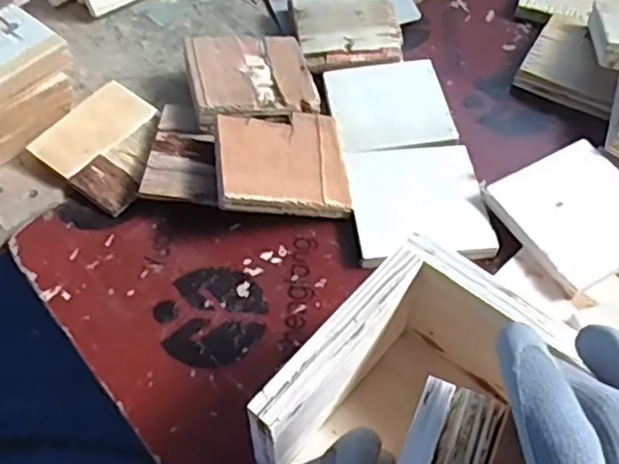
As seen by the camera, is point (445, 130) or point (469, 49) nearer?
point (445, 130)

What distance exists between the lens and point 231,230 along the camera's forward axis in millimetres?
445

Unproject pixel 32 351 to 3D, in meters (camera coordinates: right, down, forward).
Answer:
(-0.460, 0.200, 1.083)

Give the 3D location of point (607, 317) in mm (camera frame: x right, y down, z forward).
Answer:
(179, 51, 395)

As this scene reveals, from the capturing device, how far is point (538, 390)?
0.227 meters

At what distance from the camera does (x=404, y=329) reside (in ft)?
1.267

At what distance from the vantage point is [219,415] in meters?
0.375

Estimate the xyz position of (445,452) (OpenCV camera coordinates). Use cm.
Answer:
(5.6, 9.1, 27.0)

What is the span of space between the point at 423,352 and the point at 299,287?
9.2 cm

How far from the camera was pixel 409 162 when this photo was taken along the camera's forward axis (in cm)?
46.5

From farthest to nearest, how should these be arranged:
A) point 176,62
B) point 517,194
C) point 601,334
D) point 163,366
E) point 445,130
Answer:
point 176,62 → point 445,130 → point 517,194 → point 163,366 → point 601,334

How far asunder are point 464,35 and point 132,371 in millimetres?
394

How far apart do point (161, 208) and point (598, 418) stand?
12.62 inches

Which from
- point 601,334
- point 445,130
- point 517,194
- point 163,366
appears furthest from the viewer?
point 445,130

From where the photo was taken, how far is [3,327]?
109.2cm

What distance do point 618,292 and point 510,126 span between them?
158 millimetres

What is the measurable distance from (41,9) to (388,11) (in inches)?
12.01

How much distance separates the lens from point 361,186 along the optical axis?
1.486 ft

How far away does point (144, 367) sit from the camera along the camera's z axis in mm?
389

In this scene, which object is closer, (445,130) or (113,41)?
(445,130)

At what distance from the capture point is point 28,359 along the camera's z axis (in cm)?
108.4

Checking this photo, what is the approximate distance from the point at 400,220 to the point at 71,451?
0.736 meters

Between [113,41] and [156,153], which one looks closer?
[156,153]
